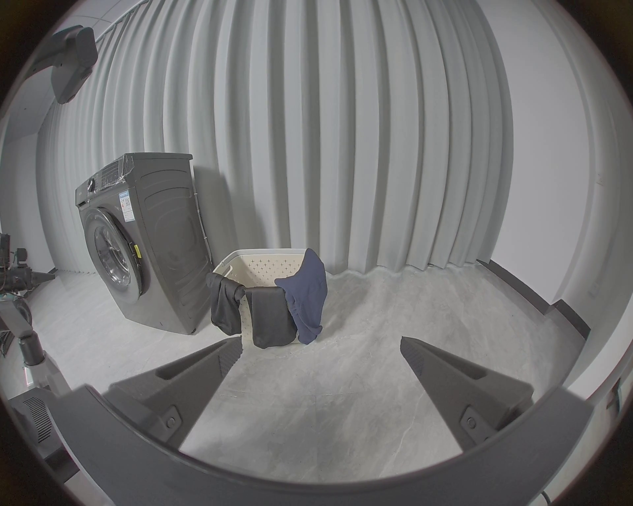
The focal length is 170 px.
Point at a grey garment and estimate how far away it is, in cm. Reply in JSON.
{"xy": [273, 324], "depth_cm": 56.6}
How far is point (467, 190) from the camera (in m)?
0.942
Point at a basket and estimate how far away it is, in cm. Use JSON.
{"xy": [251, 267], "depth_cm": 80.8}
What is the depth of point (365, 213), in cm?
100.4
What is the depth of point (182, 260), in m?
0.683
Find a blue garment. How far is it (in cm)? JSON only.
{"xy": [306, 289], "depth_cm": 53.5}
